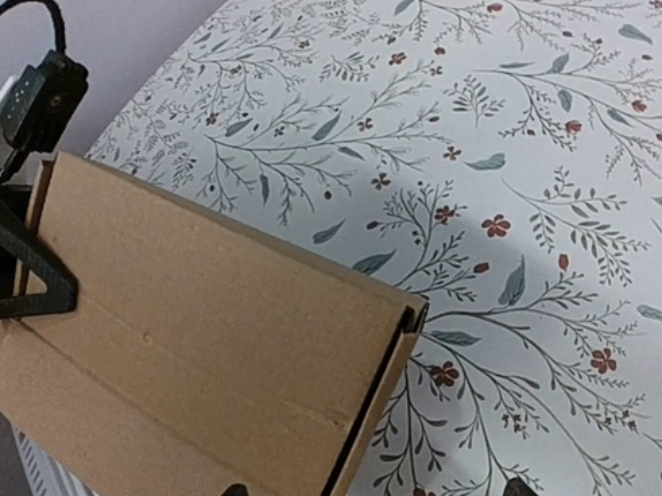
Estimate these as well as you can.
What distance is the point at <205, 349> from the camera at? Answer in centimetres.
17
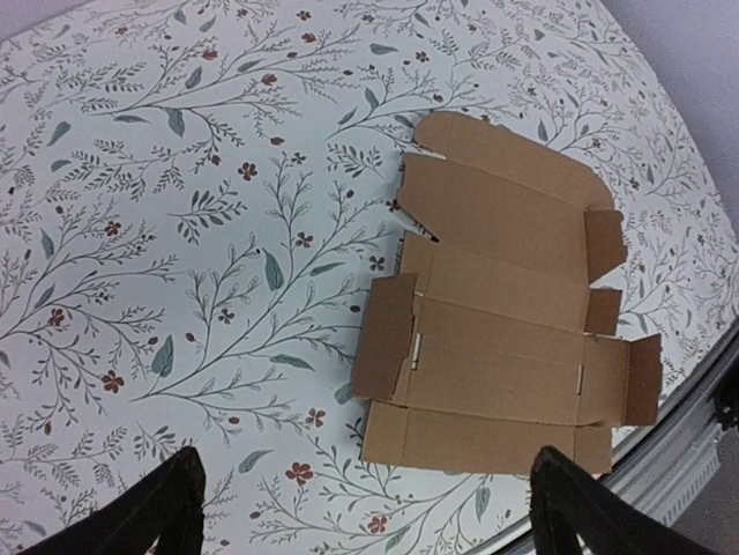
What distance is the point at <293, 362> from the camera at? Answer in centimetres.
29
